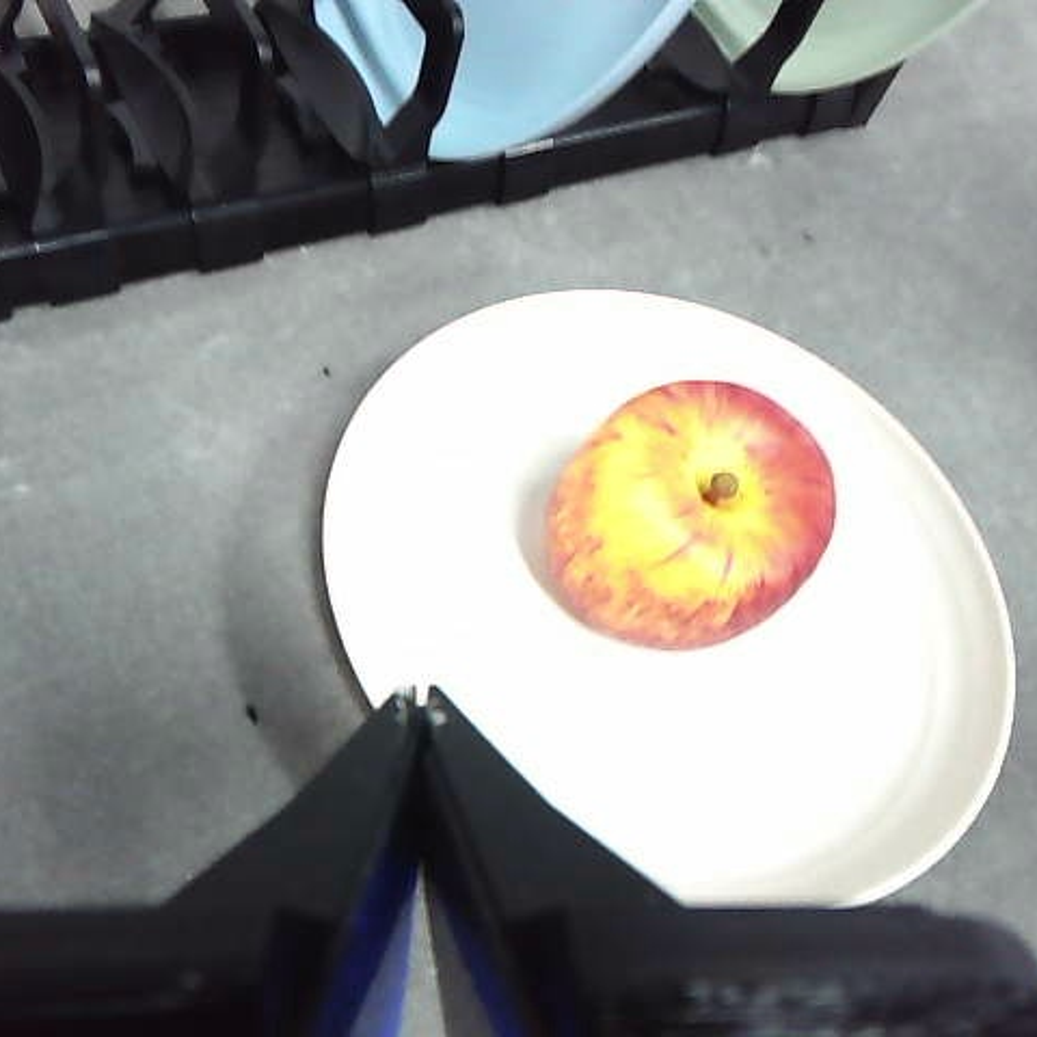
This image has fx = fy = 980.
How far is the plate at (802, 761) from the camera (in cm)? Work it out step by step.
Physical size ≈ 20.2 cm
Edge pixels: (373, 389), (992, 783)
Apparent size = √((992 - 373)² + (783 - 389)²) = 734 px
Distance = focal length · physical size / apparent size = 980 · 20.2 / 734 = 27.0 cm
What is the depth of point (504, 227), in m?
0.382
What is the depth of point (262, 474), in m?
0.305
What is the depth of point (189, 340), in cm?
32.8
